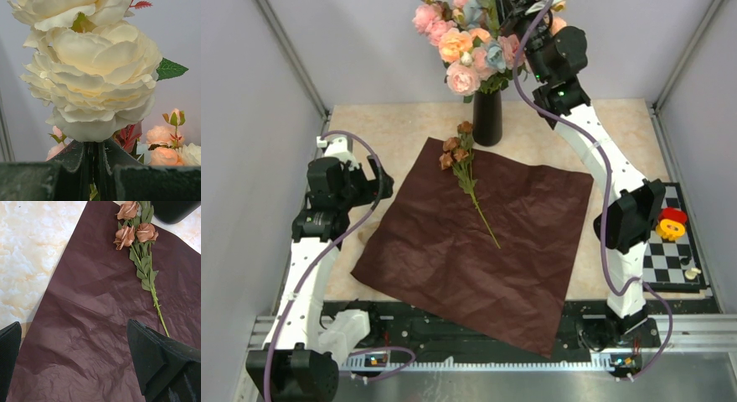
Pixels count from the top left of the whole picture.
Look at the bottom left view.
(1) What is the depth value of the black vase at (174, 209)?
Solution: roughly 40.8 cm
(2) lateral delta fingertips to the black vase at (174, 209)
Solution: 22.3 cm to the right
